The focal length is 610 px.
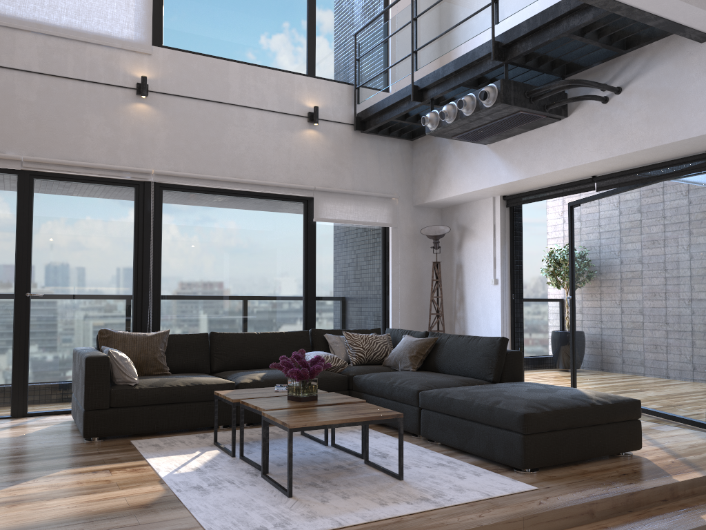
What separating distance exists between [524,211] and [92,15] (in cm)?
4120

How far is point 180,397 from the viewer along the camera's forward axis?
173 inches

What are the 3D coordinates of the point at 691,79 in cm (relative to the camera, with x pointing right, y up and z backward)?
(227, 130, -409)

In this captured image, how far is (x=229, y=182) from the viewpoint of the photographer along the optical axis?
5.90 m

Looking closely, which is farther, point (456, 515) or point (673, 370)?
point (673, 370)

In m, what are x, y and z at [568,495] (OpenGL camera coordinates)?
(1.06, -1.08, -2.99)

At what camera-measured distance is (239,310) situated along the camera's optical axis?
5996 mm

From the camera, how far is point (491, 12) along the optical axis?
4.76 m

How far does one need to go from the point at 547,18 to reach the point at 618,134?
1.02 m

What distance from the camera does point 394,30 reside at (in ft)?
19.6

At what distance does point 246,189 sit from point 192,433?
253 centimetres

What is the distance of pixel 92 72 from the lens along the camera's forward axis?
535 centimetres

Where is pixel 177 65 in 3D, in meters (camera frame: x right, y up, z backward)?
(-1.64, 1.95, -5.72)

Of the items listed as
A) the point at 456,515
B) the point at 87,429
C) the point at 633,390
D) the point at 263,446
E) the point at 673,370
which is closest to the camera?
the point at 456,515

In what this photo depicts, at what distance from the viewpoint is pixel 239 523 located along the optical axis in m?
2.59

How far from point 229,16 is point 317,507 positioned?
498 centimetres

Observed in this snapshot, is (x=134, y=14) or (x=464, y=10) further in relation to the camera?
(x=134, y=14)

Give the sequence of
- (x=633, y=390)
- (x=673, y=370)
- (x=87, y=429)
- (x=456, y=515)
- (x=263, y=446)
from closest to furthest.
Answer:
(x=456, y=515) → (x=263, y=446) → (x=87, y=429) → (x=673, y=370) → (x=633, y=390)

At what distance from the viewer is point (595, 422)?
3.61m

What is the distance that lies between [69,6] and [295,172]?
246cm

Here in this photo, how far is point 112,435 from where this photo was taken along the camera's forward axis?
4.18 m

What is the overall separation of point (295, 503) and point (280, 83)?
4.54 m

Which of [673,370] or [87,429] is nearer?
[87,429]
